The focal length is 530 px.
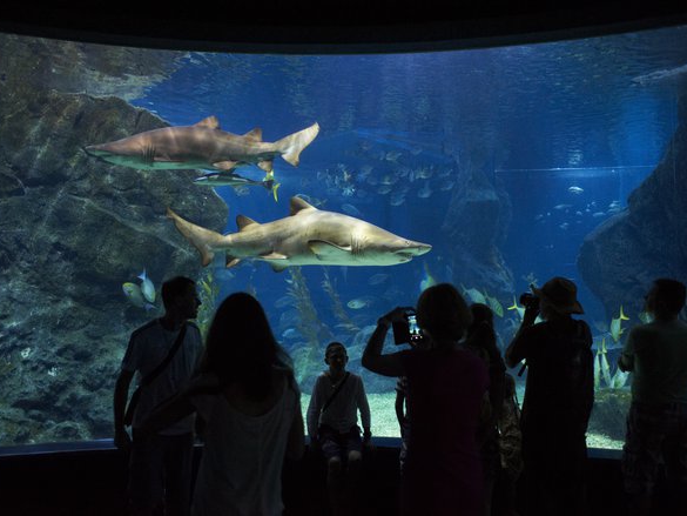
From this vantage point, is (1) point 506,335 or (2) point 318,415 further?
(1) point 506,335

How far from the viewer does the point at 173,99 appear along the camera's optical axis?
19637 millimetres

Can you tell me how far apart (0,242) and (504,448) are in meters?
10.2

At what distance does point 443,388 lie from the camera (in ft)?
7.12

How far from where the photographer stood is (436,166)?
2652 cm

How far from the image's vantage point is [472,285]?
21.6 m

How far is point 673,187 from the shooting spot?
47.4 feet

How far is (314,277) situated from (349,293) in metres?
3.28

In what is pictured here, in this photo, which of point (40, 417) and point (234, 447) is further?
point (40, 417)

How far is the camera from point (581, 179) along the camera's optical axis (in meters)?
47.4

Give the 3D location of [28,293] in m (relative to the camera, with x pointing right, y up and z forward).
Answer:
(-5.81, -0.65, 9.72)

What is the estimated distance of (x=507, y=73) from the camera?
17.5 metres

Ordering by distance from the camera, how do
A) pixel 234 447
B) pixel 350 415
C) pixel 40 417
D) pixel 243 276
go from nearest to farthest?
pixel 234 447, pixel 350 415, pixel 40 417, pixel 243 276

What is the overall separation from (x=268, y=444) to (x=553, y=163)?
38140 millimetres

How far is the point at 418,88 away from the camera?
19.3 meters

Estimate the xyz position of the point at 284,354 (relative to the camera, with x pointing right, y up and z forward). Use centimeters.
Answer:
(-23, -38, 212)

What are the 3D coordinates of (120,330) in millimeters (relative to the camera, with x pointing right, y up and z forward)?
(-4244, -1385, 10053)

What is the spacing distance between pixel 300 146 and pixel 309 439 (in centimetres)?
276

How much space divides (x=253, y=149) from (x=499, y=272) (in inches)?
720

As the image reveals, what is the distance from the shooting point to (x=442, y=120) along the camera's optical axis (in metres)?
23.6

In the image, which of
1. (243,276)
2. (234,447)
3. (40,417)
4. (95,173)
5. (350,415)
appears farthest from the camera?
(243,276)

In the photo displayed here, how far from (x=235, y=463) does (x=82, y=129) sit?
10.8 meters

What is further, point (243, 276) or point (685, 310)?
point (243, 276)
